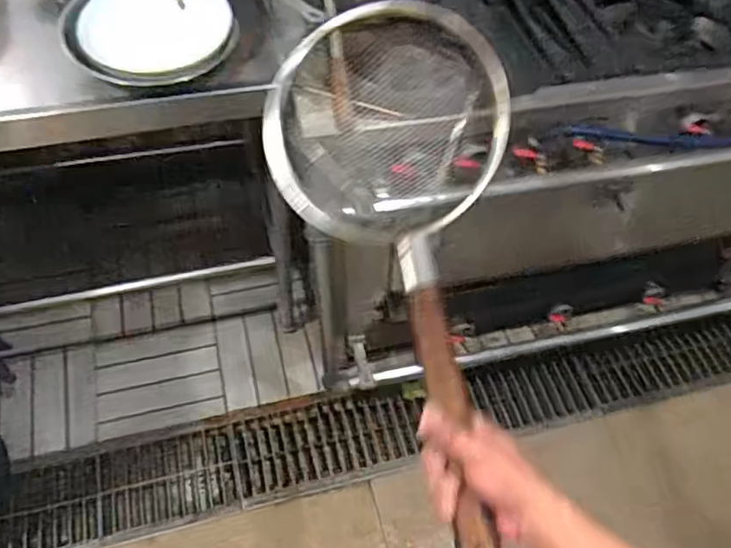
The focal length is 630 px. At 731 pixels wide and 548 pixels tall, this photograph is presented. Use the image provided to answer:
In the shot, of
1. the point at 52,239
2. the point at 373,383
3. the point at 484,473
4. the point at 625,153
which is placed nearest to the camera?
the point at 484,473

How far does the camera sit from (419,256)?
74.8 cm

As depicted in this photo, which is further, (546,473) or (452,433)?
(546,473)

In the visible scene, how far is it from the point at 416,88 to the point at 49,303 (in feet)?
3.712

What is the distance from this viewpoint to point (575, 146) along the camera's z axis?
108.7 cm

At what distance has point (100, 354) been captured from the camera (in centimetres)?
163.5

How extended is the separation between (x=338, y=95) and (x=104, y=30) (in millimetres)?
362

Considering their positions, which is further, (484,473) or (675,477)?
(675,477)

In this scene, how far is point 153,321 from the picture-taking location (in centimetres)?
170.0

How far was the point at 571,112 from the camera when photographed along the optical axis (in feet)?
3.509

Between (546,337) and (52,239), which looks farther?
(52,239)

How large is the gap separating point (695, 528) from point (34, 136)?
1.891m

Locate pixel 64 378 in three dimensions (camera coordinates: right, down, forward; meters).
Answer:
(-0.737, 0.261, 1.584)

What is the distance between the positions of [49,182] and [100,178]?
0.124 meters

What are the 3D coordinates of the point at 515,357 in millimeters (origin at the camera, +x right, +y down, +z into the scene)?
(387, 217, 1599)

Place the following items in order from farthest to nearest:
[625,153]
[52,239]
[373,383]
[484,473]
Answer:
[52,239] → [373,383] → [625,153] → [484,473]

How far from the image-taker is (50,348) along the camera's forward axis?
1.609 m

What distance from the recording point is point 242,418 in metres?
1.548

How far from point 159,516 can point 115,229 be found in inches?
32.12

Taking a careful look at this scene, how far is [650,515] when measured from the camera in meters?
1.492

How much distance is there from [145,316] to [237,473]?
0.510 meters

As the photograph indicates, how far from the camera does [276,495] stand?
145.4 cm

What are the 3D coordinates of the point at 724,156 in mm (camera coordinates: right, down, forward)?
(710, -230, 1230)
